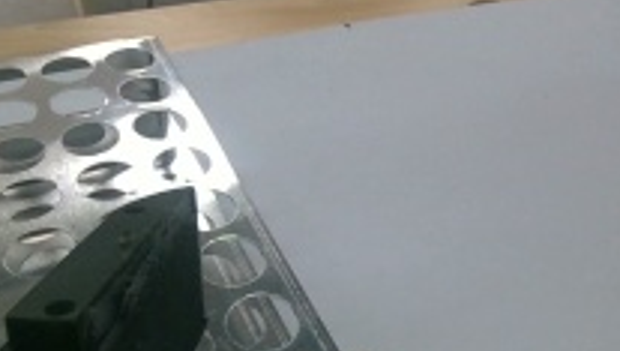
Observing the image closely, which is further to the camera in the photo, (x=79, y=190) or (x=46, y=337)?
(x=79, y=190)

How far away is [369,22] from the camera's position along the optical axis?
46.3 centimetres

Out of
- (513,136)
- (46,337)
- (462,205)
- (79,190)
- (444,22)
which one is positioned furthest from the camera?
(444,22)

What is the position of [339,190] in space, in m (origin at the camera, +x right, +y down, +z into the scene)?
(0.016, 0.008, 0.322)

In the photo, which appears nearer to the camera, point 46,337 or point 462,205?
point 46,337

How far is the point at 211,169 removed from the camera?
0.217 metres

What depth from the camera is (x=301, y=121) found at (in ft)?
1.199

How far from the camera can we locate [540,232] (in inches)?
12.02

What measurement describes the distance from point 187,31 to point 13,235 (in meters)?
0.311

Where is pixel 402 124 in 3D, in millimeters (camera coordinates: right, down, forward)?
(54, -29, 369)

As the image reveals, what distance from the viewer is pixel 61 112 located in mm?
237

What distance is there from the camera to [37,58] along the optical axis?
26.3 centimetres

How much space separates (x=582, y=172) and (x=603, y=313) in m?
0.099

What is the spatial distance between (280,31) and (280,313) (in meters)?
0.344

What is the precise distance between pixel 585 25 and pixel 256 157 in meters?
0.294

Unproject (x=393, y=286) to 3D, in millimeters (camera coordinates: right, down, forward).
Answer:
(37, 48, 275)

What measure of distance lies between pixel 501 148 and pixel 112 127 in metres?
0.215

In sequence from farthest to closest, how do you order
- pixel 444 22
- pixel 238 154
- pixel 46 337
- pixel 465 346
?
1. pixel 444 22
2. pixel 238 154
3. pixel 465 346
4. pixel 46 337

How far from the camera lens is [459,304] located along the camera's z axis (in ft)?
0.882

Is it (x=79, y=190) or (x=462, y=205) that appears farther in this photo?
(x=462, y=205)

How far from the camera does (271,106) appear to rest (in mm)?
376

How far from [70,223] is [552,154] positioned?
261 mm

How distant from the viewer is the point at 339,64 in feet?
1.362
